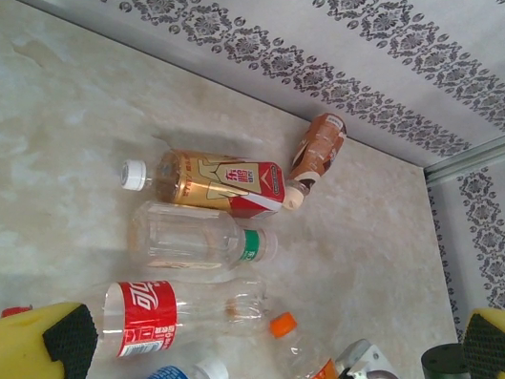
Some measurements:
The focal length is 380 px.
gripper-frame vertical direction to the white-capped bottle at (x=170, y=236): down
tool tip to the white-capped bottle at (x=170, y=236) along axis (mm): 239
